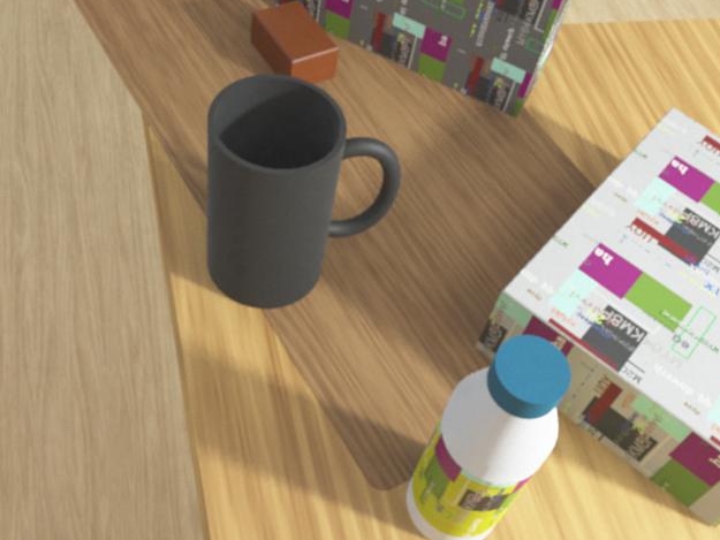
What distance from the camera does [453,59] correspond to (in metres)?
0.60

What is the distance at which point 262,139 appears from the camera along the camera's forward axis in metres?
0.48

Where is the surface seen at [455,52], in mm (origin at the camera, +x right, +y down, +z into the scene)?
(65, -148, 600)

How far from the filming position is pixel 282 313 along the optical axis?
497 millimetres

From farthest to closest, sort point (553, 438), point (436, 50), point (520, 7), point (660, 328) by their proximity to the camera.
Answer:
point (436, 50) → point (520, 7) → point (660, 328) → point (553, 438)

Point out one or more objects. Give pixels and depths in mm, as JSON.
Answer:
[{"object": "bottle", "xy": [489, 442], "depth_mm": 350}, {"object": "box", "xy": [695, 312], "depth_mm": 464}, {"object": "block", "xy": [294, 43], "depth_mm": 588}, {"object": "mug", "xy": [280, 206], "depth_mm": 425}]

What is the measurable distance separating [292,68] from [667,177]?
9.75 inches

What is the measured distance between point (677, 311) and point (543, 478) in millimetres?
114

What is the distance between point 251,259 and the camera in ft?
1.51

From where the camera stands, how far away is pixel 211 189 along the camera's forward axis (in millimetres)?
443

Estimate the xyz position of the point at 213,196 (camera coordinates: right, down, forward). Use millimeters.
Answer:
(-73, -37, 443)

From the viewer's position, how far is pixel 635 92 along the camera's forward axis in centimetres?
65.4

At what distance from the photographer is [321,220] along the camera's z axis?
454 mm

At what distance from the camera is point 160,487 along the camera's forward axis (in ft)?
3.54

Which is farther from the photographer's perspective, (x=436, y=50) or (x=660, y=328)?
(x=436, y=50)

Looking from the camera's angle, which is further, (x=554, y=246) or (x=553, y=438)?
(x=554, y=246)

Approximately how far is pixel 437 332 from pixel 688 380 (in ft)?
0.46

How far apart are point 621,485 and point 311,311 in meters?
0.19
